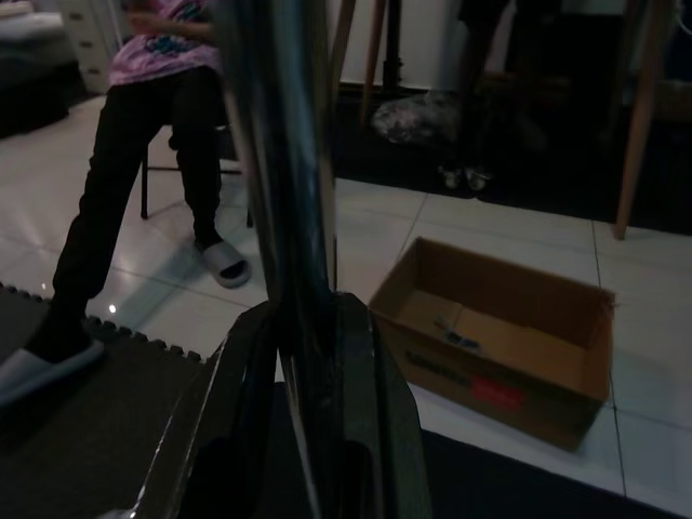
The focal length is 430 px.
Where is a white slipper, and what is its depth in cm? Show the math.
Pixel: (222, 254)
Opposite edges: (210, 273), (237, 252)
Size in pixels = √((237 − 210)² + (273 − 252)²) = 34 px
Physical size ≈ 9.1 cm
Distance = focal length × physical size ÷ size in pixels = 430 × 9.1 ÷ 34 = 115.1 cm
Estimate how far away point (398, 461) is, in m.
0.063
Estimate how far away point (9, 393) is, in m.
0.809
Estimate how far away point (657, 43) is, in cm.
103.9
